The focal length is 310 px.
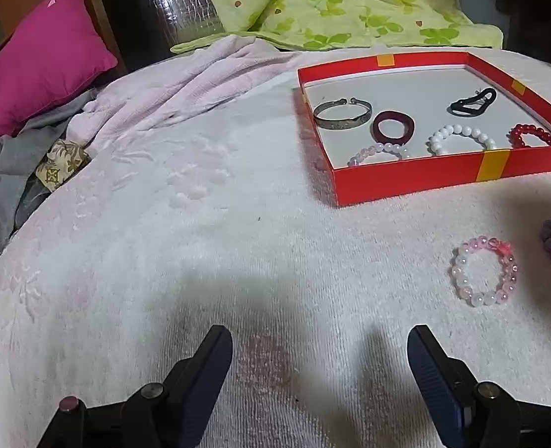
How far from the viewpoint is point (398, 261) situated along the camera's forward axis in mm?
174

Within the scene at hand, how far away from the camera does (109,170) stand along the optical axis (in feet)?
1.321

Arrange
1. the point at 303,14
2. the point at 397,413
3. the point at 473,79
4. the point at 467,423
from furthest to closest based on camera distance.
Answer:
the point at 303,14, the point at 473,79, the point at 397,413, the point at 467,423

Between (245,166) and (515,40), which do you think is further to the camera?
(515,40)

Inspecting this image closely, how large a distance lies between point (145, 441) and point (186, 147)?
34.4cm

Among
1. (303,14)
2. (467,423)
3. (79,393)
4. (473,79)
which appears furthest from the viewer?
(303,14)

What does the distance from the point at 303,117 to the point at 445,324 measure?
10.70 inches

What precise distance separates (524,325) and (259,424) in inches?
6.00

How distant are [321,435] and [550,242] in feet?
0.611

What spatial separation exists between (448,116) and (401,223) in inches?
6.36

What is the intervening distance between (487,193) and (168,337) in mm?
248

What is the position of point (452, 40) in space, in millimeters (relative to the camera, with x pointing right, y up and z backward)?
(371, 424, -506)

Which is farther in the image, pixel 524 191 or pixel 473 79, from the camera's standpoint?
pixel 473 79

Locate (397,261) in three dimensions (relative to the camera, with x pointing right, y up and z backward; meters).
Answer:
(0.074, -0.022, -0.174)

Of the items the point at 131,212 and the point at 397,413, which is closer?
the point at 397,413

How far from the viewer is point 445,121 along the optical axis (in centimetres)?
26.0

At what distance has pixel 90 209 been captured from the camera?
33.3cm

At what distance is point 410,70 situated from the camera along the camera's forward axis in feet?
1.221

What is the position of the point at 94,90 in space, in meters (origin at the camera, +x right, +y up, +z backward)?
(-0.428, 0.313, -0.568)

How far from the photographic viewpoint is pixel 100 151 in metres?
0.525

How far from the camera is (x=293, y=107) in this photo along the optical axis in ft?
1.203

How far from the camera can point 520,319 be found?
12.1cm

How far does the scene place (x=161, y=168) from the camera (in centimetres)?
34.0
